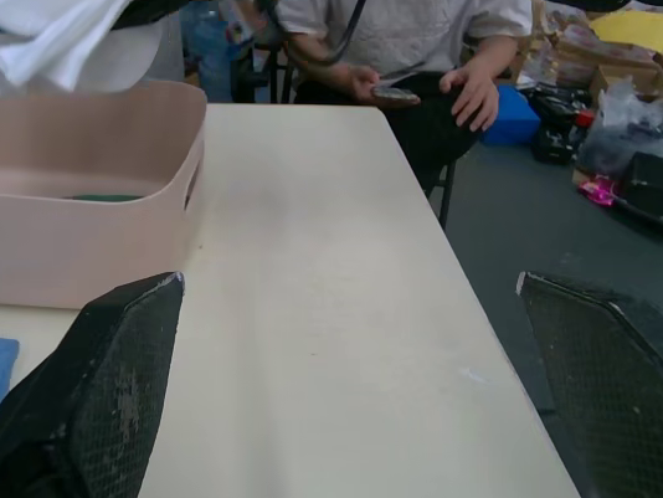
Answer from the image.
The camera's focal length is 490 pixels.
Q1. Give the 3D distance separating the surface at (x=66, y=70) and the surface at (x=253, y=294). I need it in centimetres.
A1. 18.6 cm

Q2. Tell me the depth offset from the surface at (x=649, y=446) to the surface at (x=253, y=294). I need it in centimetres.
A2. 28.9 cm

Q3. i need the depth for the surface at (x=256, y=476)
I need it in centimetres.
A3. 25.0 cm

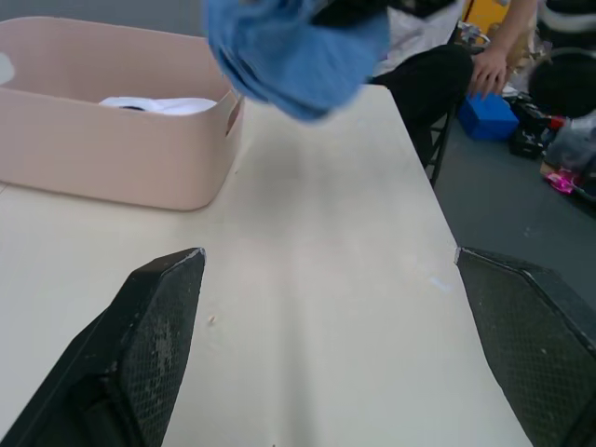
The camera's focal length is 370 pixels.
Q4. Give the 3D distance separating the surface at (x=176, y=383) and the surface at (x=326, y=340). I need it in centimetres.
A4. 17.8 cm

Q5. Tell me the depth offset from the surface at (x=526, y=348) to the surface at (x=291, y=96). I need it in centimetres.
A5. 14.7 cm

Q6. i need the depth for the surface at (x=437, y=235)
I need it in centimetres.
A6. 33.6 cm

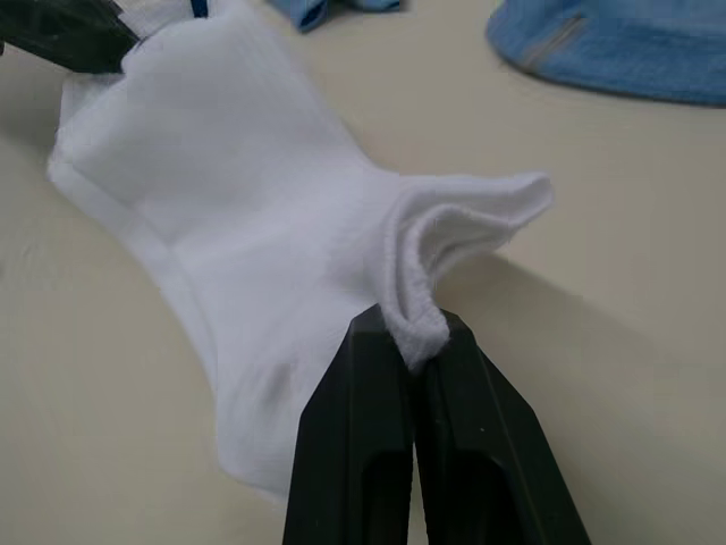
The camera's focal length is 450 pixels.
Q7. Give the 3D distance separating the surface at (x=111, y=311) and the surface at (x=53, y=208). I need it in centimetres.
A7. 6.5 cm

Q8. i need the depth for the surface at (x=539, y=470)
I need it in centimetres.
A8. 5.8 cm

